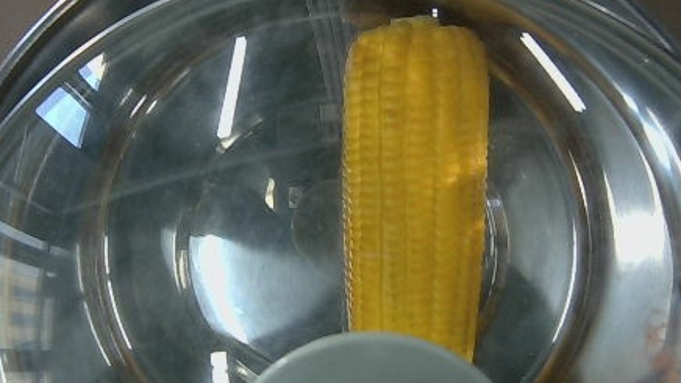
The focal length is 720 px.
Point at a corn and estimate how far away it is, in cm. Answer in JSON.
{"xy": [417, 75], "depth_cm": 22.9}
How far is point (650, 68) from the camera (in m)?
0.192
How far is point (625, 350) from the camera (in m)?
0.240
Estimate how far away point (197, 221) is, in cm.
28.0
